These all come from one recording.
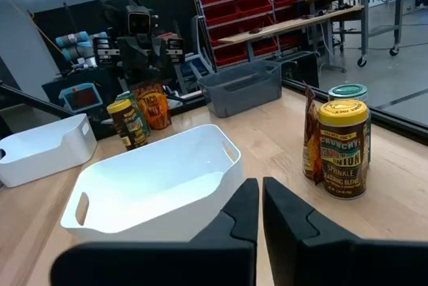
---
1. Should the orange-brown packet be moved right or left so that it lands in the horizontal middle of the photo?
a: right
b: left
b
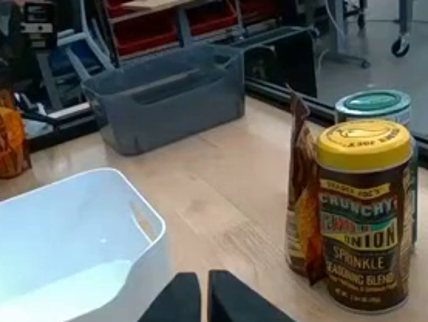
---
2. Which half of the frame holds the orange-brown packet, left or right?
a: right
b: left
a
